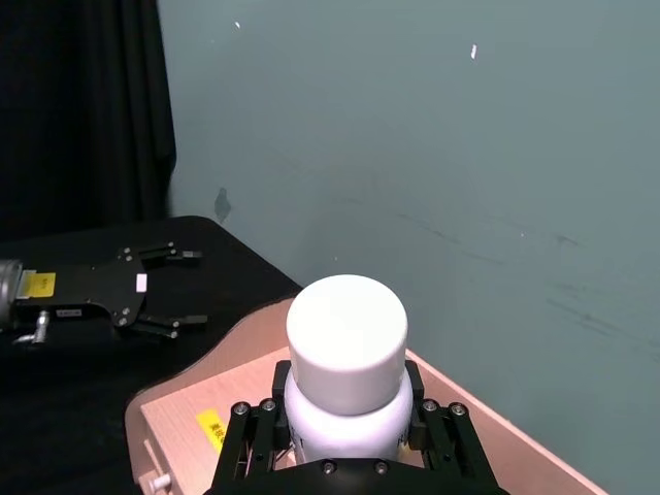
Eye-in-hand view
How far is the spot at (651, 329) away from the spot at (522, 392), in centimeters?
Answer:
13.8 cm
Looking at this photo, what's the depth of the spot at (66, 291), in centimeters?
Answer:
33.7 cm
How far from the camera would you say the spot at (229, 463) is, in centimeters?
Answer:
11.8 cm
